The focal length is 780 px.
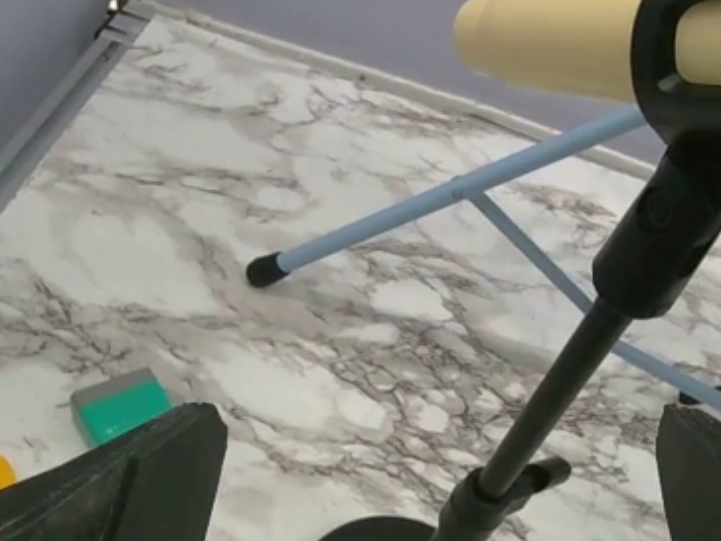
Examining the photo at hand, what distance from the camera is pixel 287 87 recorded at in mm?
693

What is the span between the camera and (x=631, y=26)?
0.575ft

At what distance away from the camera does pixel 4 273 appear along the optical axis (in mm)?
489

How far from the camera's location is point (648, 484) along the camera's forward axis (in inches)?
18.96

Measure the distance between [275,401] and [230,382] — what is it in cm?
2.9

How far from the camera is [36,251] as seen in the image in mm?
506

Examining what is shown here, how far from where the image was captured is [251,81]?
27.00 inches

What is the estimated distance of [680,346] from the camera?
582 millimetres

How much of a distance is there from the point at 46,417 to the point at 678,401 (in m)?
0.41

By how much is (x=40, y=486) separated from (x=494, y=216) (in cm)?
38.7

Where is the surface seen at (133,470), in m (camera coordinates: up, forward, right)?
(-0.029, 0.115, -0.032)

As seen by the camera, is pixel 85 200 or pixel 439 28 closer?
pixel 85 200

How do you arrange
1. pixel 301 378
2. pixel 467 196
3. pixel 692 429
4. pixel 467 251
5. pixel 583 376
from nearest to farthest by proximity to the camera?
pixel 692 429 → pixel 583 376 → pixel 467 196 → pixel 301 378 → pixel 467 251

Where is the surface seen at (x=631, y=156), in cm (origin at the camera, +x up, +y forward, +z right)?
(11.5, 76.1, 27.3)

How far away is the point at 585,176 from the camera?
0.71m

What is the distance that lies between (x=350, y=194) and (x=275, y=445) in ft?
0.77

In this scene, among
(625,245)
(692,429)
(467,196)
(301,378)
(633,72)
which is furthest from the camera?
(301,378)

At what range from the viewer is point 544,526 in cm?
44.4

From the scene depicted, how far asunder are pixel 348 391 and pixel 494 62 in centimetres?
29.2

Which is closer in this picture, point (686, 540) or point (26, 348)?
point (686, 540)

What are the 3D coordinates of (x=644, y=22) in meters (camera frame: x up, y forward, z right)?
(0.054, 0.163, 0.061)

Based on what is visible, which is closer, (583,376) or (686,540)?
(686,540)

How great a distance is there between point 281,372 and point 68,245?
157 mm
